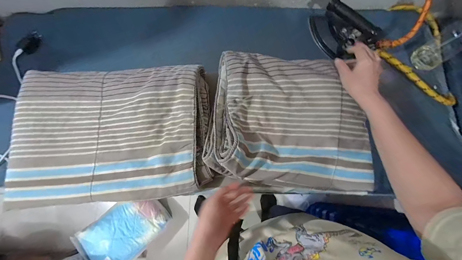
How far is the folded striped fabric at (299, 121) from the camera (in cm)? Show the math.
Edges: (202, 154), (372, 154)
Physical size ≈ 42.0 cm
Size in pixels = 372 - 202 = 170 px
Focal length ≈ 200 px
Distance = focal length · physical size / size in pixels = 200 · 42.0 / 170 = 49.4 cm
